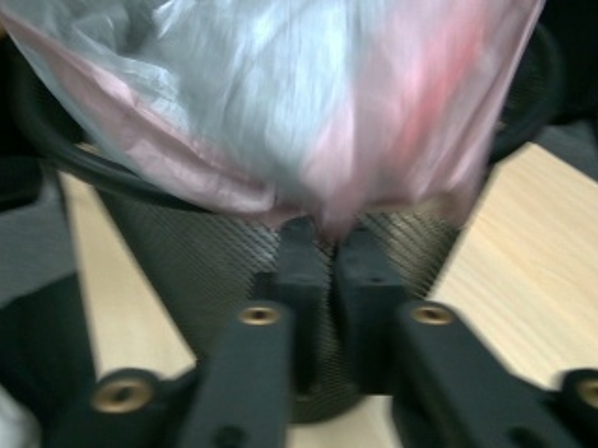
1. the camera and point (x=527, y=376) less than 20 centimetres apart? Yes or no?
no
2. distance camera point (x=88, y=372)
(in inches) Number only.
17
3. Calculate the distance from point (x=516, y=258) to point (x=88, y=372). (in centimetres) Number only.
47
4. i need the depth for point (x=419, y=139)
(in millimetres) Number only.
100
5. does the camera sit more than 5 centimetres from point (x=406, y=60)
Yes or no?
yes
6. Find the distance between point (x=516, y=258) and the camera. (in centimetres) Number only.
43
